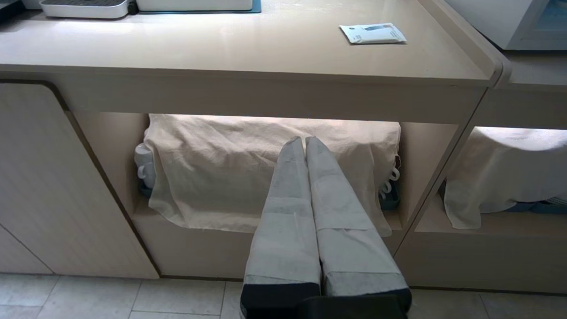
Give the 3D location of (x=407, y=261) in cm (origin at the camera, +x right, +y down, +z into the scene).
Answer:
(41.4, 34.3, 103.2)

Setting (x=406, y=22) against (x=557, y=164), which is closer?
(x=406, y=22)

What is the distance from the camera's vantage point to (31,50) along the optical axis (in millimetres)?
599

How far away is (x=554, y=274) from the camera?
1060 mm

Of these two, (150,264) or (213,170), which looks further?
(150,264)

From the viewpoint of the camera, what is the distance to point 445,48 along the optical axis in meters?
0.639

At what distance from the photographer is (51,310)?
1.086 meters

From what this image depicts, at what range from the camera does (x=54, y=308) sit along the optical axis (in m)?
1.089

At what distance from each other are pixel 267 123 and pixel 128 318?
86.0 centimetres

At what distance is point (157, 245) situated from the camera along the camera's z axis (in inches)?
39.10

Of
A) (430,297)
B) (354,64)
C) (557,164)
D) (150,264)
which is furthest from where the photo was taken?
(430,297)

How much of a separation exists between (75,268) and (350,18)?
1243 mm

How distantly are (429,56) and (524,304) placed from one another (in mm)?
1112

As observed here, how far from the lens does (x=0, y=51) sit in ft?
1.949

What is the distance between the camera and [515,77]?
568mm

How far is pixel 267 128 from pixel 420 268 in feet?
2.350

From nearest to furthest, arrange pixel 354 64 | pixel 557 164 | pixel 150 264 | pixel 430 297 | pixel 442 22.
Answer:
pixel 354 64 → pixel 442 22 → pixel 557 164 → pixel 150 264 → pixel 430 297

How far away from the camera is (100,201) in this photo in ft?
2.725

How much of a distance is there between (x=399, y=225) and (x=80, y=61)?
0.881 meters

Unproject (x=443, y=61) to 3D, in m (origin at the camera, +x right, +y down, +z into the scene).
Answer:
(0.305, -0.186, 0.597)

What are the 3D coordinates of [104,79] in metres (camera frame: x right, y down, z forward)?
(-0.336, -0.149, 0.573)

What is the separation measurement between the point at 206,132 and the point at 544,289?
1.346 metres

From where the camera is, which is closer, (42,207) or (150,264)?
(42,207)
